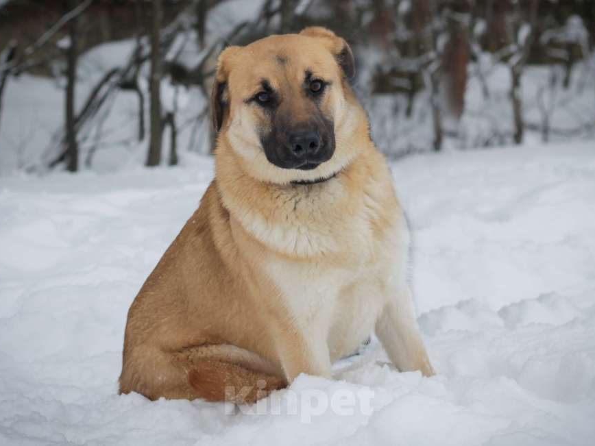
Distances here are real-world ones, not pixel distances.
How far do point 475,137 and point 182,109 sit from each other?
24.6 feet

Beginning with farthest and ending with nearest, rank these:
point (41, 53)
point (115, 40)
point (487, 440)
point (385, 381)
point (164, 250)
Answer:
point (41, 53) → point (115, 40) → point (164, 250) → point (385, 381) → point (487, 440)

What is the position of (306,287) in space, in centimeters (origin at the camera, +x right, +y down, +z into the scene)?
(3, 25, 238)

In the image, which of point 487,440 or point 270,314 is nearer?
point 487,440

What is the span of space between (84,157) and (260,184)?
1219 centimetres

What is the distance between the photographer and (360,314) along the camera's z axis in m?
2.52

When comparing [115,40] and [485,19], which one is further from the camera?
[485,19]

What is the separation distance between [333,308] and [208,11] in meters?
9.21

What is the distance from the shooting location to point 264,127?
2607 mm

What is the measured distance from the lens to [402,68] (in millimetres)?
17646

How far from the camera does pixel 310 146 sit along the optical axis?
95.8 inches

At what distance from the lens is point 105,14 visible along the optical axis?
503 inches

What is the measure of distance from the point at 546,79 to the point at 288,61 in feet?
59.4

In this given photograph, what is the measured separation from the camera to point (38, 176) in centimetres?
867

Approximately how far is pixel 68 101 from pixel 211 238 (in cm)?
871

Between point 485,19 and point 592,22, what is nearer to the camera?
point 592,22

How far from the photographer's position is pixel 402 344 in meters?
2.67

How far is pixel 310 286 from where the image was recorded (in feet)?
7.82

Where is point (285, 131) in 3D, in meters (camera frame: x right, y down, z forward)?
(-0.05, -0.37, 2.47)

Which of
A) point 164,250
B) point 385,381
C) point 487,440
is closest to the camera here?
point 487,440

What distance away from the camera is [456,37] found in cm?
1427

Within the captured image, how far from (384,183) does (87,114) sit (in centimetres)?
955

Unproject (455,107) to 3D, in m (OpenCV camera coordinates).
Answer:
(3.64, -2.67, 14.15)
